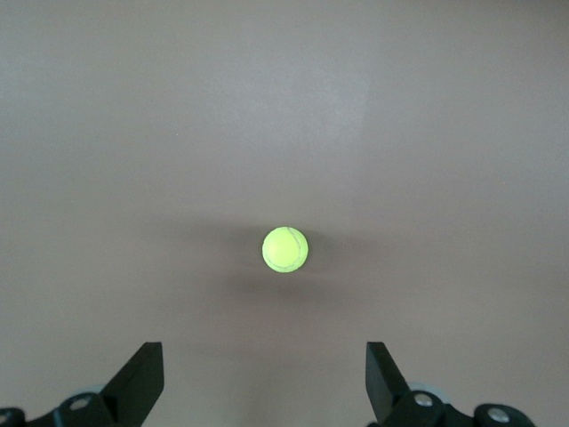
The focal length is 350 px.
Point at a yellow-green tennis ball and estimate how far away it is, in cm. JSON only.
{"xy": [285, 245], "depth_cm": 48.2}
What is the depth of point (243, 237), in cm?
53.4
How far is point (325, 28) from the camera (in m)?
0.482
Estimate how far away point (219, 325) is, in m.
0.558
